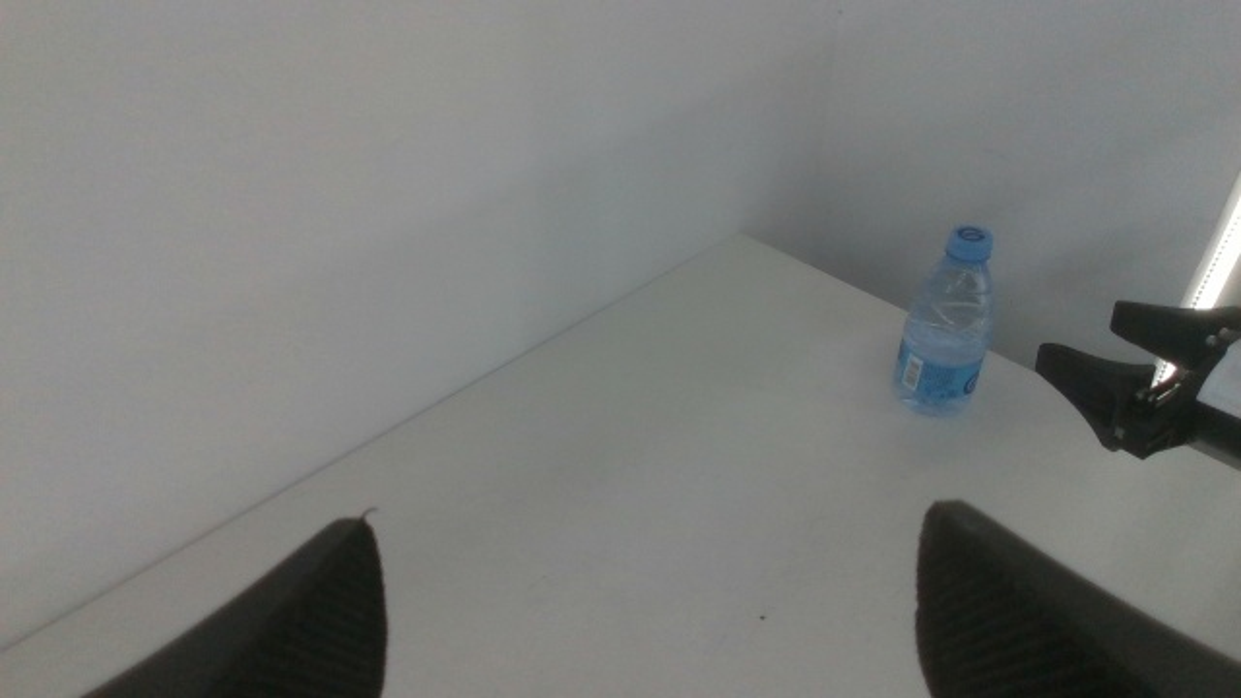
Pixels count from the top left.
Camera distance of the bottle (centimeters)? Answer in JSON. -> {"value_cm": 66.4}
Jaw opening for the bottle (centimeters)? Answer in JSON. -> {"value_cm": 6.1}
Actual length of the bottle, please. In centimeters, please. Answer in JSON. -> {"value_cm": 14.7}
